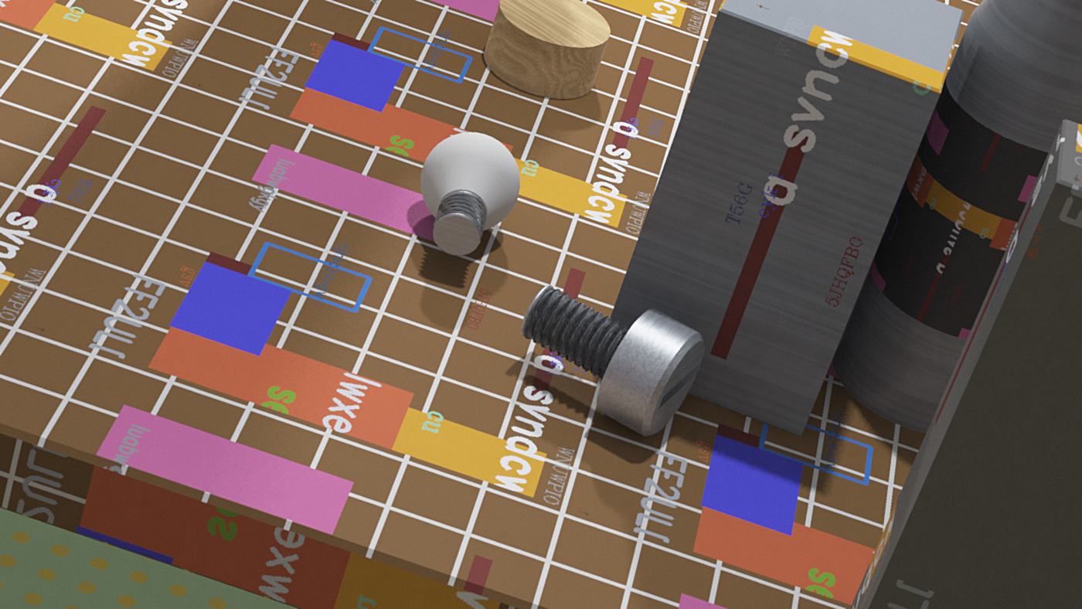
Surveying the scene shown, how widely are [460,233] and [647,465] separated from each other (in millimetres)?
109

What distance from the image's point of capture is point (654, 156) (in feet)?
3.54

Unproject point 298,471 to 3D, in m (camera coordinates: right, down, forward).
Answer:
(-0.073, 0.050, 0.852)

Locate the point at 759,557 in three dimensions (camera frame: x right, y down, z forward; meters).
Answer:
(0.068, 0.079, 0.881)

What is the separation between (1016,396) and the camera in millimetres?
782

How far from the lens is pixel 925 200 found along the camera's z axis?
3.070 ft

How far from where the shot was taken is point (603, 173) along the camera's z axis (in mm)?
1057

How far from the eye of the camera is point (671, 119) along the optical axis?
1108 millimetres

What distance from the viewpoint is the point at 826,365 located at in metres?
0.93

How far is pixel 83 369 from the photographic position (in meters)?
0.86

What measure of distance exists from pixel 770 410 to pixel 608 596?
125 mm

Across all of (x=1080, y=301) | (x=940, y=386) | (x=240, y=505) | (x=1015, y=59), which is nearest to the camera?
(x=1080, y=301)

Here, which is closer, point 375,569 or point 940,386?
point 375,569

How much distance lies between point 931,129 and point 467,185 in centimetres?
15.9

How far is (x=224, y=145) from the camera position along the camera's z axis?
99.7cm

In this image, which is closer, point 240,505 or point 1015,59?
point 240,505

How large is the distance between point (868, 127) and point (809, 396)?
0.331 feet
